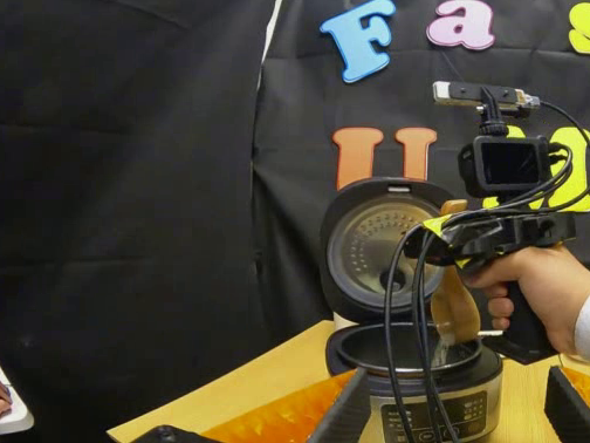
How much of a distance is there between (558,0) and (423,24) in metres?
0.464

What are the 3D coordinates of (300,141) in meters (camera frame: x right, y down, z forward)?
(0.006, -0.269, 1.121)

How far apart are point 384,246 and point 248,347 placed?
2.573 ft

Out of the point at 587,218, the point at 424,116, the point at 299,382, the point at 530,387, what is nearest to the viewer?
the point at 530,387

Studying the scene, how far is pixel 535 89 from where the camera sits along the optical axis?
32.45 inches

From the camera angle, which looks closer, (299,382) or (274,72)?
(299,382)

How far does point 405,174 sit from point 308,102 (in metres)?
0.406

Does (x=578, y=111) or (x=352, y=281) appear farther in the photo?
(x=578, y=111)

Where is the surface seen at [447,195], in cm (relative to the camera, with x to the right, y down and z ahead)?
(20.3, -4.0, 46.7)

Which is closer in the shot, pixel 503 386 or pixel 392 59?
pixel 503 386

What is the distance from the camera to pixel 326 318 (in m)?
1.091

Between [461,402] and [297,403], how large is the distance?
293 mm

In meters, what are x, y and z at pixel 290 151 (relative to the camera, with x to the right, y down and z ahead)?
(-0.021, -0.234, 1.131)

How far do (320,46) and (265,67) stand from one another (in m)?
0.201

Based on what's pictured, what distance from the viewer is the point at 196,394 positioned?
22.34 inches

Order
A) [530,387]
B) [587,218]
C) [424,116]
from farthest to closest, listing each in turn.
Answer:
[424,116] → [587,218] → [530,387]

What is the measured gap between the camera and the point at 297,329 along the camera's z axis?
1.131 meters

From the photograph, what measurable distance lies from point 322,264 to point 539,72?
0.887 meters

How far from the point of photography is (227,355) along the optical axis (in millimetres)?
1067

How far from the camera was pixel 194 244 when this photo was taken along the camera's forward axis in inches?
40.63

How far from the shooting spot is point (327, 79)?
43.53 inches

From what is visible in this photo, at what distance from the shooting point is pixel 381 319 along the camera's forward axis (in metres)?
0.524

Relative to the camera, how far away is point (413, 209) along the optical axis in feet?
1.588
